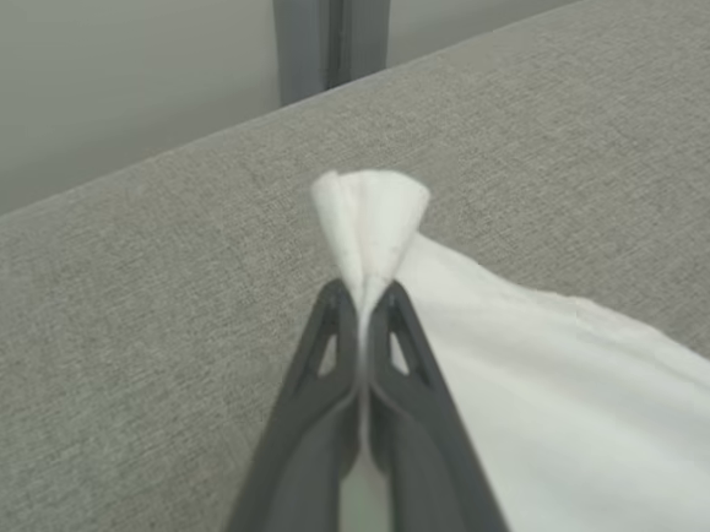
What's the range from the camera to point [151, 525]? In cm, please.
Its depth is about 14.2cm.

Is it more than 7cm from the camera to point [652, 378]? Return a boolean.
True

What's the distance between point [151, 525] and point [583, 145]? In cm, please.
The distance is about 18.0cm.

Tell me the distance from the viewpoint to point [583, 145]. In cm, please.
Roughly 21.0cm.

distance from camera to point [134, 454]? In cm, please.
Roughly 15.1cm from the viewpoint.

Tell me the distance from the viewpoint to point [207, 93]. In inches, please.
Around 20.0in.

